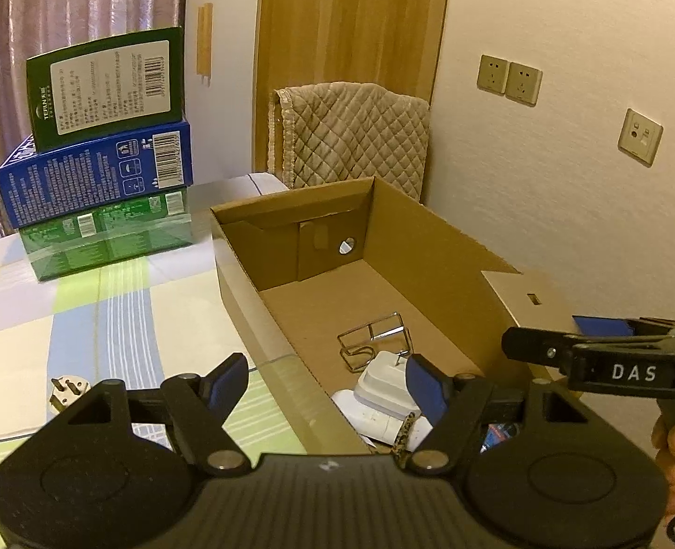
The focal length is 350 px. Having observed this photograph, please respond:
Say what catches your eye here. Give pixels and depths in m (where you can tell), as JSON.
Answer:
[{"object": "desk", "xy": [103, 315], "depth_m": 0.363}, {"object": "box", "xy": [262, 287]}]

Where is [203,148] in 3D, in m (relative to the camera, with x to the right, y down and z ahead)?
(-0.452, -0.428, 1.073)

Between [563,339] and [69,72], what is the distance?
0.507 metres

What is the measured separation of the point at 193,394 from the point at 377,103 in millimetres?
763

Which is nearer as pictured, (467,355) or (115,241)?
(467,355)

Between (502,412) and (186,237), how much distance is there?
0.484 metres

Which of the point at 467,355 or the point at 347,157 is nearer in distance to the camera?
the point at 467,355

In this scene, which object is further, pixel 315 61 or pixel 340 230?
pixel 315 61

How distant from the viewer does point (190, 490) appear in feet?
0.160

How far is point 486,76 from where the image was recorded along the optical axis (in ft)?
2.267

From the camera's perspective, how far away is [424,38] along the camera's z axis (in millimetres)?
722

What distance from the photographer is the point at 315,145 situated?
68.5 cm

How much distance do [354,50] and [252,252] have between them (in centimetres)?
55.5

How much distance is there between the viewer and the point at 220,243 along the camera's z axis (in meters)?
0.316

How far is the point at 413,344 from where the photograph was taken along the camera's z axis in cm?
39.0

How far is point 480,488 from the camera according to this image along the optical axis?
1.95 inches

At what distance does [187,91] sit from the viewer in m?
1.110

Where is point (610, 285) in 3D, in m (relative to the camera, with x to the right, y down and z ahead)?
(0.592, 0.024, 0.587)
